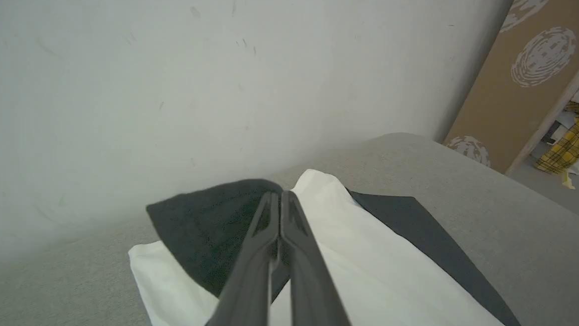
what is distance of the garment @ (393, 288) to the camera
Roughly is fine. 267 millimeters
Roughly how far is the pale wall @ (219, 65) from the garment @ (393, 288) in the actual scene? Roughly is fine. 420 millimeters
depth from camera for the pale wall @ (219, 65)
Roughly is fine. 428 millimeters
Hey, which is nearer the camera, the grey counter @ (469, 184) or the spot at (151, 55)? The spot at (151, 55)
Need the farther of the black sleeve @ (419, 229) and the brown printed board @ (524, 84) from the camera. The brown printed board
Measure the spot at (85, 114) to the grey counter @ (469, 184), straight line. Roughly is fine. 651 millimeters
